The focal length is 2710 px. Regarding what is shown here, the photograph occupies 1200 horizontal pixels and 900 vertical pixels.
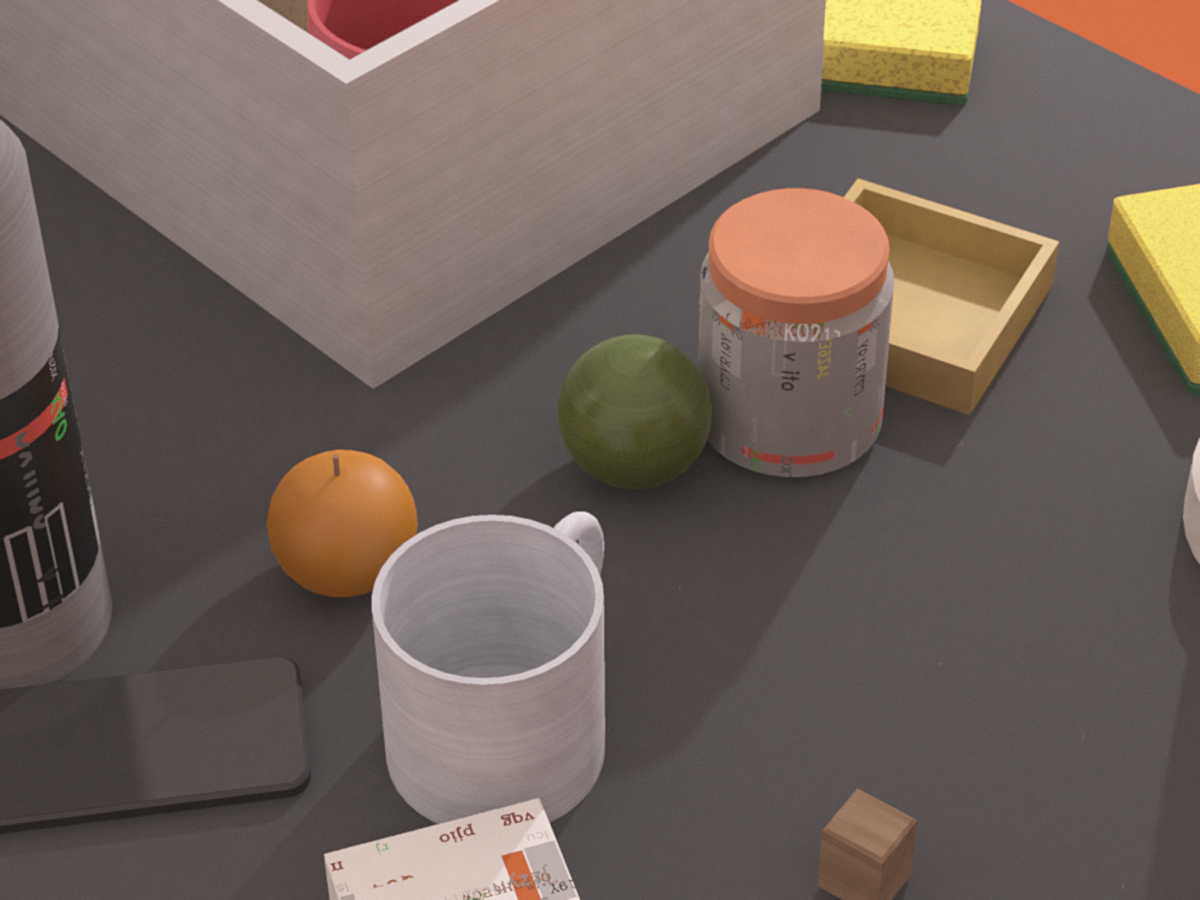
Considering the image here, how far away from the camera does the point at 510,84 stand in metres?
1.190

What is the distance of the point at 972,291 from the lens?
1.272 metres

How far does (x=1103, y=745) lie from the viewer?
1.075m

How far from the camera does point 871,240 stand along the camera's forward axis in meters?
1.140

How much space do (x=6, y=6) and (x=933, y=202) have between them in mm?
458

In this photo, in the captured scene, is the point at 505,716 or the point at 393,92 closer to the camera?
the point at 505,716

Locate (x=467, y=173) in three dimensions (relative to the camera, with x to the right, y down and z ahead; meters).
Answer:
(-0.059, -0.123, 1.200)

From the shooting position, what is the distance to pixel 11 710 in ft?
3.549

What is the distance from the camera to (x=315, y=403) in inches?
48.16

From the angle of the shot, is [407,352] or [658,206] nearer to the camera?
[407,352]

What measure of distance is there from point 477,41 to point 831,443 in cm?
23.0

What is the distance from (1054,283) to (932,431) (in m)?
0.122

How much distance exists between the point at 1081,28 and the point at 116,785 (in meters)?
2.182

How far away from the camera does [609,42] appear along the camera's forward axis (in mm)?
1226

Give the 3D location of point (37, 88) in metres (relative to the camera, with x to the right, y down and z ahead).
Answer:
(-0.277, -0.178, 1.334)

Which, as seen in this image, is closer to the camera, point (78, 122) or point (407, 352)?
point (407, 352)

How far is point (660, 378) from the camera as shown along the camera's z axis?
1140 mm
